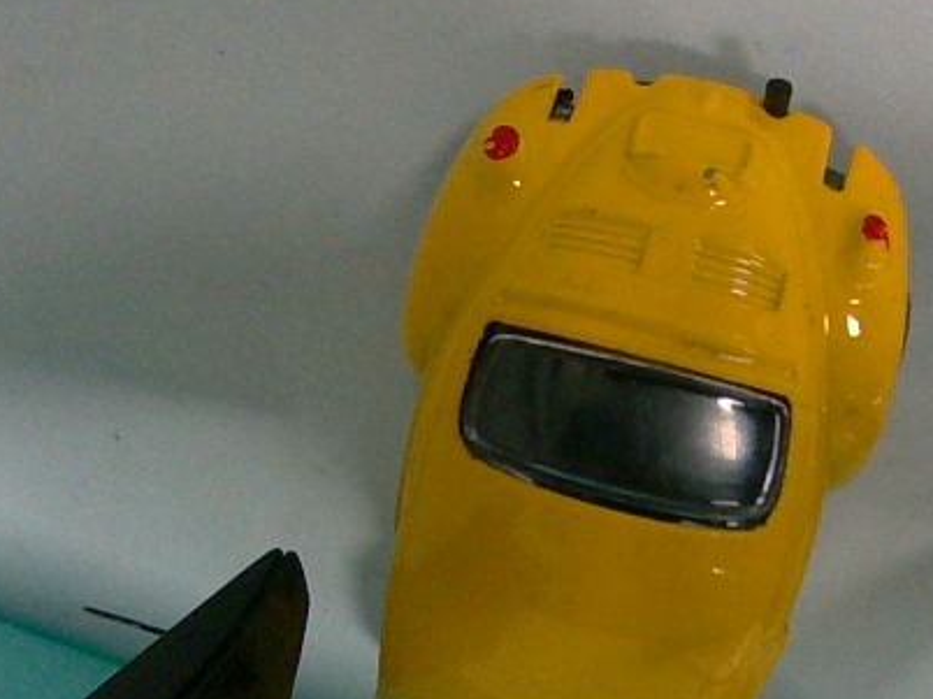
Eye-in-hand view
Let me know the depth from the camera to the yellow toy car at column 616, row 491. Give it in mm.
75 millimetres
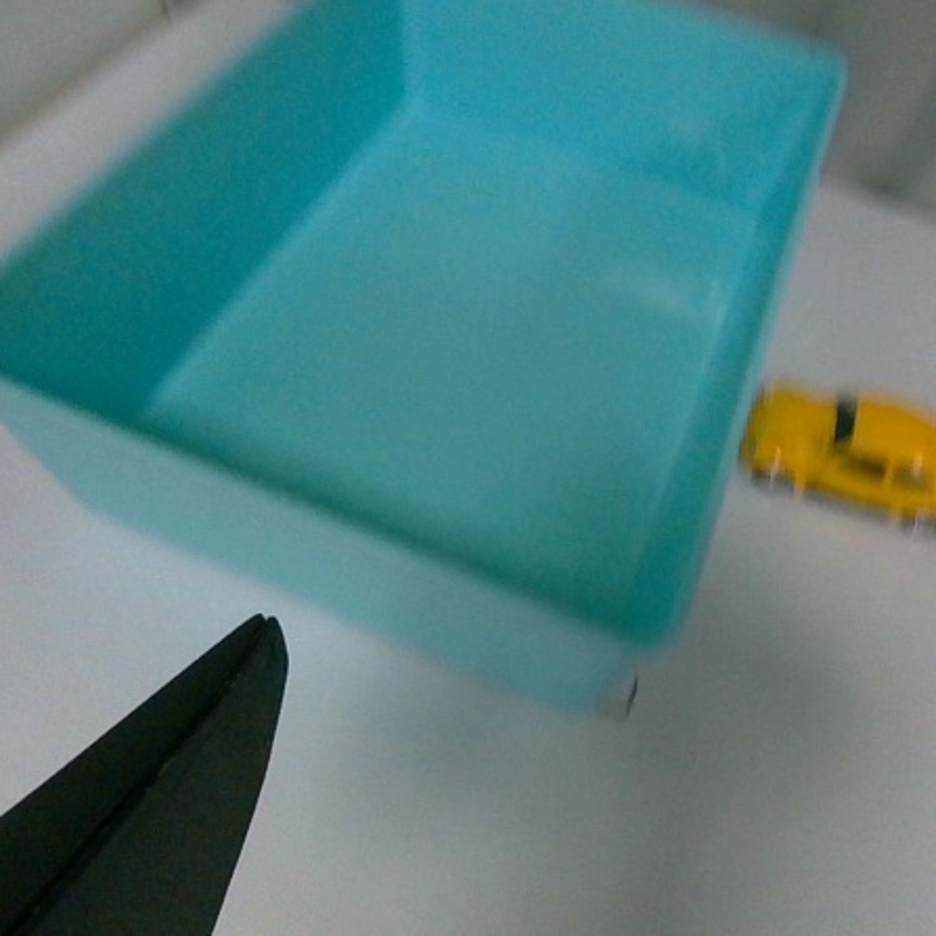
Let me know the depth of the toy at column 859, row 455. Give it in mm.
354 millimetres
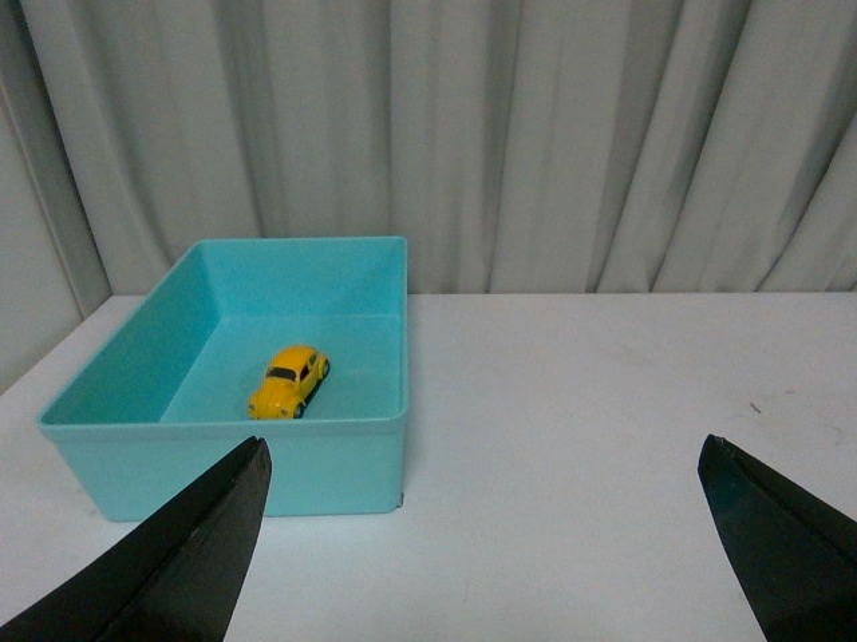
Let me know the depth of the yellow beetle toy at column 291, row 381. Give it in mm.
462 millimetres
